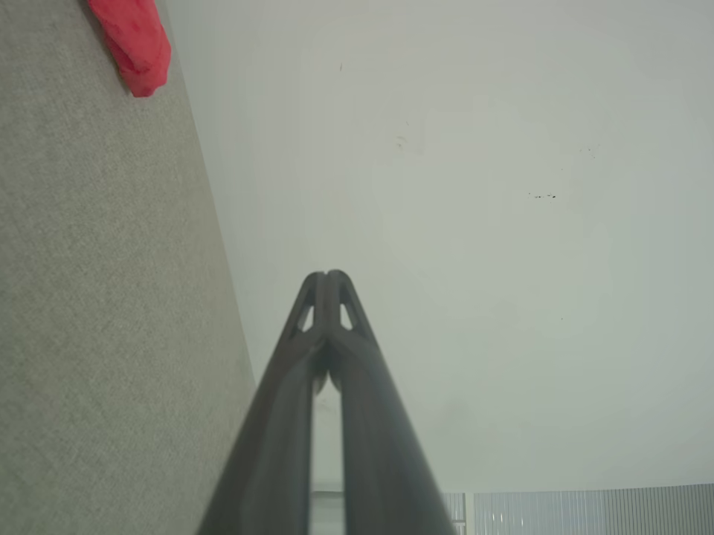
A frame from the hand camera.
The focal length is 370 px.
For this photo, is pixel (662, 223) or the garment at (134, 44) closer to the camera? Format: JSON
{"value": "garment at (134, 44)"}
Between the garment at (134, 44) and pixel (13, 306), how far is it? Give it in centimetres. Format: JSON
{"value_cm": 15.4}
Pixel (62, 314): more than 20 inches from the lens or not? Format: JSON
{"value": false}
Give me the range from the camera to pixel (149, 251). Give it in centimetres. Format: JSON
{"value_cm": 23.6}
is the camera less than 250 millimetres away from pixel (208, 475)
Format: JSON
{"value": false}
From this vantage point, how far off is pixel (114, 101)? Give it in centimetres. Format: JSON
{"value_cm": 19.9}
